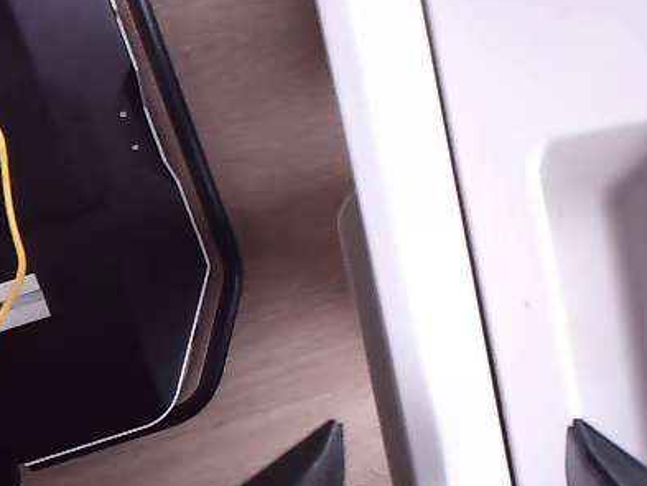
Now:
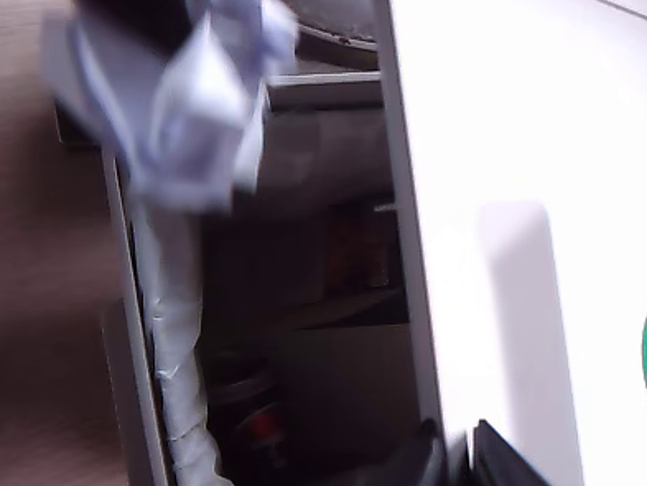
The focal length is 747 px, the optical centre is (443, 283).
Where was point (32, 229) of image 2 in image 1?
[308, 74]
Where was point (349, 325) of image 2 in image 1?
out of view
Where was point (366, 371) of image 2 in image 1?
out of view
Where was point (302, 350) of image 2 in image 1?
hidden
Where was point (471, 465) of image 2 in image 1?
on the gripper
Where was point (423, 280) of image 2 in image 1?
moved
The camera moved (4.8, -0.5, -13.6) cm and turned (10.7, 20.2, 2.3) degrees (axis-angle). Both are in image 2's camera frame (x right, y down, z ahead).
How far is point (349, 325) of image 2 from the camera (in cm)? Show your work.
Match in image 1: out of view, so can't triangulate
Estimated depth ≈ 51.5 cm
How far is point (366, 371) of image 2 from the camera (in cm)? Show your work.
Match in image 1: out of view, so can't triangulate
Estimated depth ≈ 52.3 cm
